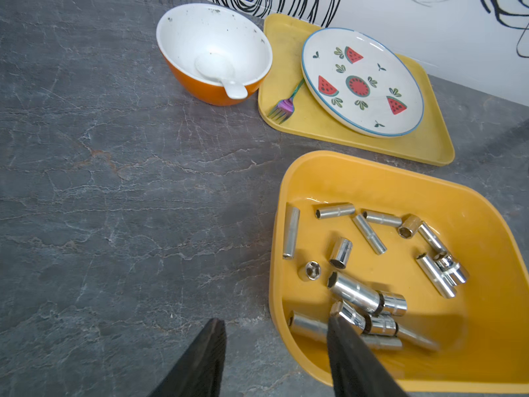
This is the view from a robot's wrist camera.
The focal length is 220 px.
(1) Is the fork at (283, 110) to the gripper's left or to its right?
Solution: right
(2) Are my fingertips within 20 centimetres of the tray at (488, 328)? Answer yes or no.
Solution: no
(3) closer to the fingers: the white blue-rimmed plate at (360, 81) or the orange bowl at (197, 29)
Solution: the orange bowl
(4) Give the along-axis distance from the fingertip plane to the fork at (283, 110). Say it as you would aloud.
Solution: twenty-four centimetres
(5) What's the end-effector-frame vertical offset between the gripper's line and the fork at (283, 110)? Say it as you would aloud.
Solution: six centimetres up
